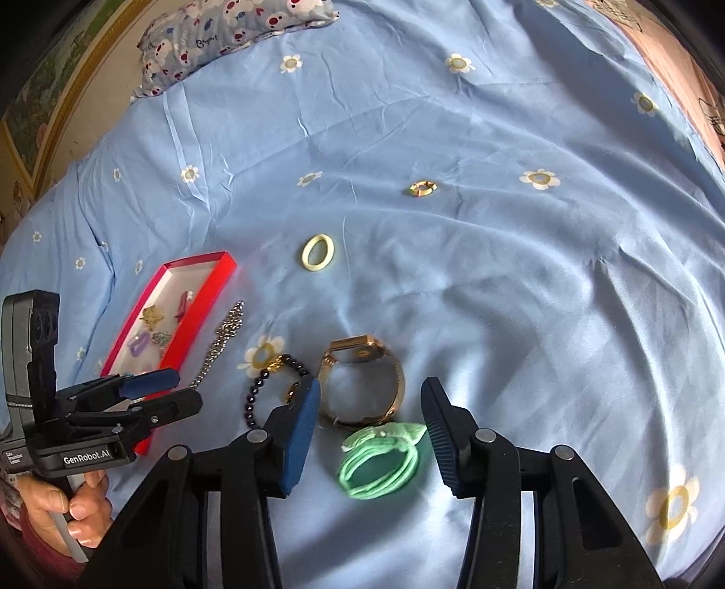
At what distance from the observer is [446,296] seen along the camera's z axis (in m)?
0.194

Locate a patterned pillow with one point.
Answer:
(235, 31)

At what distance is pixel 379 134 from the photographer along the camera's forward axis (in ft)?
1.266

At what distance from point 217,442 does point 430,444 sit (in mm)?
161

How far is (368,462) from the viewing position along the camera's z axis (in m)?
0.134

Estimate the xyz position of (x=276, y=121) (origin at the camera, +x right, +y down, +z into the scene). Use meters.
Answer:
(-0.184, -0.376, 0.440)

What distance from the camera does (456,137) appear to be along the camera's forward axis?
332 millimetres

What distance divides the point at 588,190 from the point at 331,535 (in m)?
0.355

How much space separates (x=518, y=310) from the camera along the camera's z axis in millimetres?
159

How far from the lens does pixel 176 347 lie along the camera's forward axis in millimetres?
268

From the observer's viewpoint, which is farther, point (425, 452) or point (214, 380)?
point (214, 380)

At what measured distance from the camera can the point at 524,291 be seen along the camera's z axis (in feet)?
0.547

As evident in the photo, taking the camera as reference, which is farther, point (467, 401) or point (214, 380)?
point (214, 380)

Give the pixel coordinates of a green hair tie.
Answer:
(381, 457)

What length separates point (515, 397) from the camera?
0.129 meters

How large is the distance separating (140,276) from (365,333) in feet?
2.330

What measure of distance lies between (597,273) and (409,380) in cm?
15.8

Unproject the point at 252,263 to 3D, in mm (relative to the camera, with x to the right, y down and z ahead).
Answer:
(-150, -60, 334)

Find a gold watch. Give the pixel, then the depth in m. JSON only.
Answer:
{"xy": [362, 385], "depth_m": 0.175}

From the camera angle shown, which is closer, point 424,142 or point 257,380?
point 257,380

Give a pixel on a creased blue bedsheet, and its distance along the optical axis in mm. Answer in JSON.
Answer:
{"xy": [521, 295], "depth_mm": 166}
